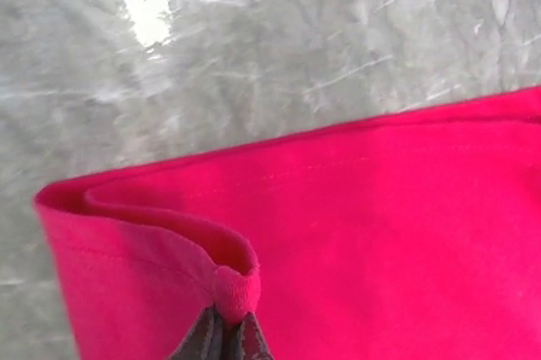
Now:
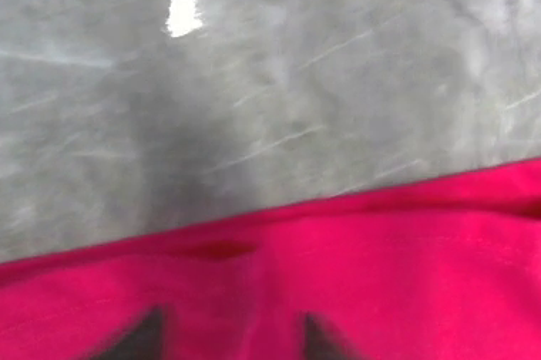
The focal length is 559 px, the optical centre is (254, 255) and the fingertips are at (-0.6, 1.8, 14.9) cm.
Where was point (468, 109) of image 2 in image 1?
[495, 45]
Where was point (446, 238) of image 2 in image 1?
[482, 146]
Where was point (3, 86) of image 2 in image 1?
[167, 18]
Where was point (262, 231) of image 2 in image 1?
[347, 139]
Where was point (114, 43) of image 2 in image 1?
out of view
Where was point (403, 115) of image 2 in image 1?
[449, 49]
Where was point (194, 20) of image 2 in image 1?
out of view
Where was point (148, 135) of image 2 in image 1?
[266, 61]
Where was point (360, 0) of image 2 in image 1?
out of view
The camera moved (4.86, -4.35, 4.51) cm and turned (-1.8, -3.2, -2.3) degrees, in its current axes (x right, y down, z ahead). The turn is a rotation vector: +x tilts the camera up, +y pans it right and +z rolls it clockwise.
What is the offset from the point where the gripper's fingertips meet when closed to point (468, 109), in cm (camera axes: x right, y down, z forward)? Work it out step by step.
Same point in image 1: (495, 45)
Lens distortion: small
Corrected for the turn = (495, 45) rotated by (1.8, 3.2, 2.3) degrees = (545, 30)
Parallax in y = 30 - 109 = -79 px
Pixels from centre = 30 - 255 = -225 px
Depth = (focal length * move down - pixels from centre * move ahead) / parallax = (559 * (-4.35) - (-225) * 4.51) / (-79) = (-2431.65 - (-1014.75)) / (-79) = -1416.9 / (-79) = 17.9 cm
Right of the camera = (x - centre x) * depth / focal length = (468 - 254) * 17.9 / 559 = 6.9 cm
Down from the camera = (y - centre y) * depth / focal length = (109 - 255) * 17.9 / 559 = -4.7 cm
Offset = (right, down, depth) - fingertips = (6.9, -4.7, 17.9) - (-0.6, 1.8, 14.9) = (7.5, -6.5, 3.0) cm
Is that point where the fingertips would close? no
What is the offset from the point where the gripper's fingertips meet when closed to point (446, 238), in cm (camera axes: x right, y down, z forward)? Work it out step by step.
Same point in image 1: (482, 146)
Lens distortion: small
Corrected for the turn = (482, 146) rotated by (1.8, 3.2, 2.3) degrees = (526, 135)
Parallax in y = 135 - 238 = -103 px
Pixels from centre = 135 - 255 = -120 px
Depth = (focal length * move down - pixels from centre * move ahead) / parallax = (559 * (-4.35) - (-120) * 4.51) / (-103) = (-2431.65 - (-541.2)) / (-103) = -1890.45 / (-103) = 18.4 cm
Right of the camera = (x - centre x) * depth / focal length = (446 - 254) * 18.4 / 559 = 6.3 cm
Down from the camera = (y - centre y) * depth / focal length = (238 - 255) * 18.4 / 559 = -0.6 cm
Offset = (right, down, depth) - fingertips = (6.3, -0.6, 18.4) - (-0.6, 1.8, 14.9) = (6.9, -2.4, 3.5) cm
Is that point where the fingertips would close? no
